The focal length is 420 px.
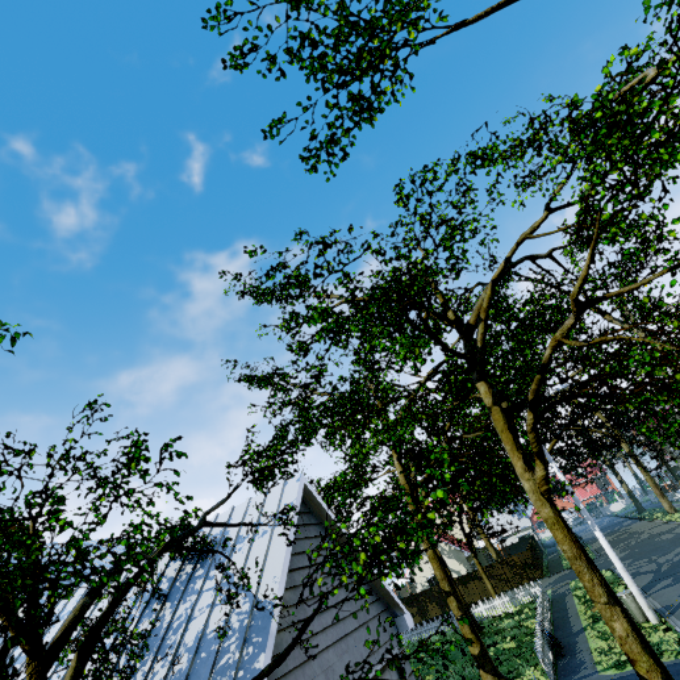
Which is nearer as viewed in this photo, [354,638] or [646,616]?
[354,638]

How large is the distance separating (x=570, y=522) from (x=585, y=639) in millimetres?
73537

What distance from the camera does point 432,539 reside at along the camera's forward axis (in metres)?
3.22

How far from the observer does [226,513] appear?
9549 mm

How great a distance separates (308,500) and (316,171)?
7.13m

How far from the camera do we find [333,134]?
8.58m

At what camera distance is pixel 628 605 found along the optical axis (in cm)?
1735

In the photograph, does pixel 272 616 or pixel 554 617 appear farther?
pixel 554 617

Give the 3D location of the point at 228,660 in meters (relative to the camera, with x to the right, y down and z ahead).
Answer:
(-1.57, 4.37, 5.90)

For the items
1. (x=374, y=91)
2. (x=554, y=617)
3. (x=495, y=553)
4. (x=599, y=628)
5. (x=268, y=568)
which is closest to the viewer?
(x=268, y=568)

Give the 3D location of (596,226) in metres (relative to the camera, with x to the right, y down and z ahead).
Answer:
(4.39, -1.99, 7.56)

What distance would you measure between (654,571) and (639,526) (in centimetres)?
2543

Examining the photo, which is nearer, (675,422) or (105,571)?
(105,571)

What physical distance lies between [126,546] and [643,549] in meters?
39.3

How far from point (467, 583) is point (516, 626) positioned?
1828cm

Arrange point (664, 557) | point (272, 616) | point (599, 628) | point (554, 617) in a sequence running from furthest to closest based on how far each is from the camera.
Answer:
point (664, 557) → point (554, 617) → point (599, 628) → point (272, 616)

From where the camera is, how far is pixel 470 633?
53.3ft

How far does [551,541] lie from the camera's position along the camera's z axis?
228 feet

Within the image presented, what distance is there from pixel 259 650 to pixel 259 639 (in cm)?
16

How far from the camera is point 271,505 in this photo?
878 centimetres

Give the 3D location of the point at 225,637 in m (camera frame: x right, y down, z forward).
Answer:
(-1.72, 4.34, 6.31)

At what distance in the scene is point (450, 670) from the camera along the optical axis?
19.4 m

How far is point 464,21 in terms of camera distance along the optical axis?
780 cm
